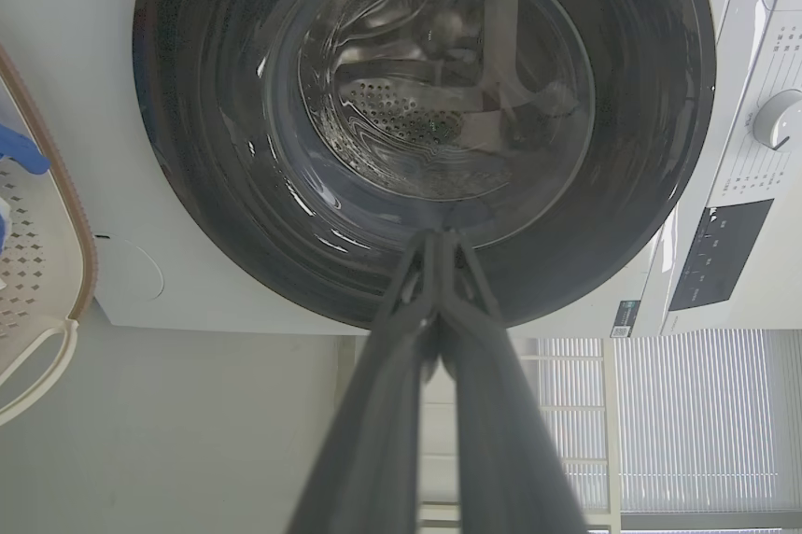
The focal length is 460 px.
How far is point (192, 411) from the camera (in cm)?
85.8
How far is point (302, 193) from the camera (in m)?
0.477
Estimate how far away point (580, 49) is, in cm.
41.1
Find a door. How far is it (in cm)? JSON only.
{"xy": [190, 122], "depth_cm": 40.3}
